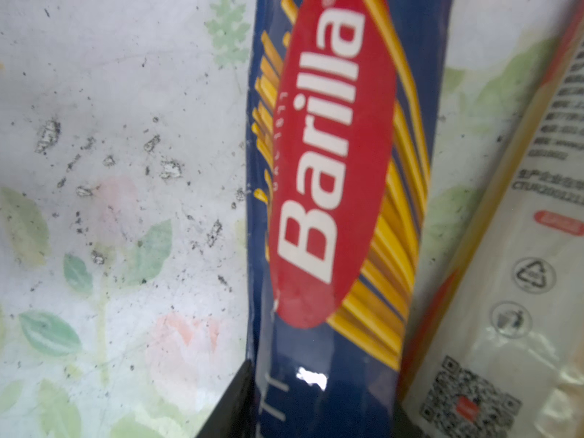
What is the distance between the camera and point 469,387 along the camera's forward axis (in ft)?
0.245

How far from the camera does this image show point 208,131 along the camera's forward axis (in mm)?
125

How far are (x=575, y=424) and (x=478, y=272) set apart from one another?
4.7cm

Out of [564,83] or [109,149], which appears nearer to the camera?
[564,83]

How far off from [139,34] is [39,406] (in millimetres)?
186

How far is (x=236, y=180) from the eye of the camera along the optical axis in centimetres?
12.1

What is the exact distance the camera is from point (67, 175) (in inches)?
5.34

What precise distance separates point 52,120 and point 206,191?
91mm

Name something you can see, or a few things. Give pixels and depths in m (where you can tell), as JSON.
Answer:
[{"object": "red-ended bag", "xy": [569, 227], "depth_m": 0.072}, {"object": "dark blue Barilla box", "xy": [334, 189]}]

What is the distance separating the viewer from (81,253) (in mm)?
132

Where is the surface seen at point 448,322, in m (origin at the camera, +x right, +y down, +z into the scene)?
(0.056, 0.034, 0.082)

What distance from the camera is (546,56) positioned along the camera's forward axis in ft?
0.316

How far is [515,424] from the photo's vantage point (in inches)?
2.69

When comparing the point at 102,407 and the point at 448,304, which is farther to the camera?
the point at 102,407

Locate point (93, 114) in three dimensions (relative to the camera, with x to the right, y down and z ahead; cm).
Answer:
(-10.0, -5.0, 13.5)

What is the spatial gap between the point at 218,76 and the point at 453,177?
11.7 cm

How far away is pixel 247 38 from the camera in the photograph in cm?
12.4
